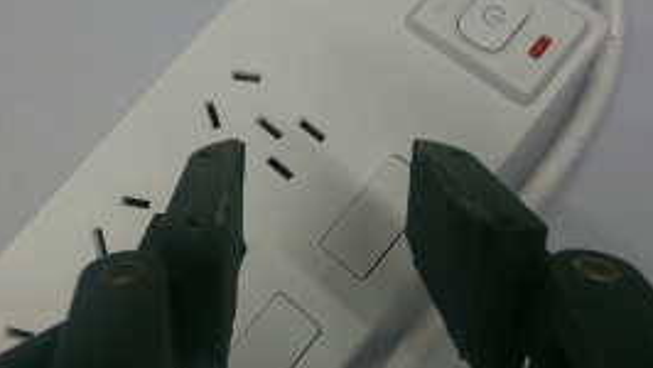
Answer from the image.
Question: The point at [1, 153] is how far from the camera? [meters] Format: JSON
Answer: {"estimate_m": 0.168}

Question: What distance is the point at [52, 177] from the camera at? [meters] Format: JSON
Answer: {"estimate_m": 0.166}

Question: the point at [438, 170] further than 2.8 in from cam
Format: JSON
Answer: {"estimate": true}

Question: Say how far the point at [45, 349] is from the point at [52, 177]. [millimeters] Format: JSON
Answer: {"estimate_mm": 119}

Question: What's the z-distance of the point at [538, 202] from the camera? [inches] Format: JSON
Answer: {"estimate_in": 5.7}

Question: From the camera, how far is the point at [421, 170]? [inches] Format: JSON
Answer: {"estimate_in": 3.8}

